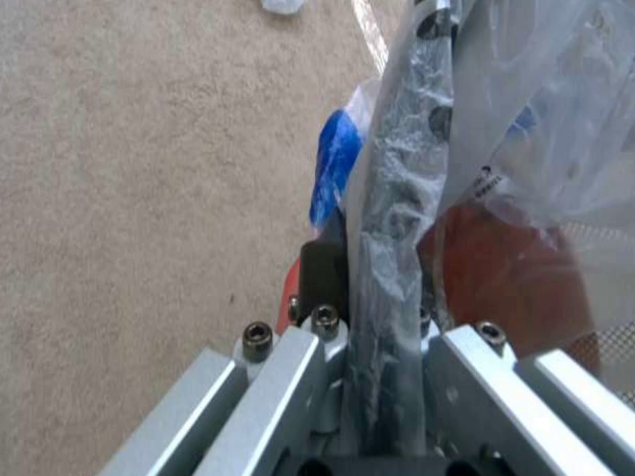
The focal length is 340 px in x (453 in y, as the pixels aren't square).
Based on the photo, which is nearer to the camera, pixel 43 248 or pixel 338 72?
pixel 43 248

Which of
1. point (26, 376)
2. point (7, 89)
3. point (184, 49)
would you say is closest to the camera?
point (26, 376)

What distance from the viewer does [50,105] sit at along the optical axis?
39.4 cm

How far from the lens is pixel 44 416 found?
31.3cm

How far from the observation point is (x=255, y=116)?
19.22 inches

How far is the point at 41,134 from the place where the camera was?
0.382 metres

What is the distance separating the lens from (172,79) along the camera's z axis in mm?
459

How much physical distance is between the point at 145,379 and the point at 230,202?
0.183 meters

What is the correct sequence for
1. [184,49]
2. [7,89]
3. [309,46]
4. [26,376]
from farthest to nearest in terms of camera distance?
[309,46] > [184,49] > [7,89] > [26,376]

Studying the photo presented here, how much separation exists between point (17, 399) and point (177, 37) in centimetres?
37.8

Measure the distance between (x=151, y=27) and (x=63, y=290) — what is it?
0.293 m

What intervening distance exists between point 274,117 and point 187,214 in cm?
17.2

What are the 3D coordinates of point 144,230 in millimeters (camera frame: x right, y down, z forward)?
(-200, -7, 390)

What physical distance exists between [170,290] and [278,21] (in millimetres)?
375

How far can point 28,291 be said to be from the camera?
335 mm

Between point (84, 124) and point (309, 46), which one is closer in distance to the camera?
point (84, 124)

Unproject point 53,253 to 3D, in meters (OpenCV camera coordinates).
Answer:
(-0.277, 0.012, 0.352)

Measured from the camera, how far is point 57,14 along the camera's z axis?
0.434 meters

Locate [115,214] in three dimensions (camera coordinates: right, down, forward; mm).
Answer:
(-230, -20, 383)

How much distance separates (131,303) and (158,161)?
0.445 ft

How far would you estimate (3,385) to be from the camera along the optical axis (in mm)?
310

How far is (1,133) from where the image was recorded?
0.370 meters

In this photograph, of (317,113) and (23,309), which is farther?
(317,113)
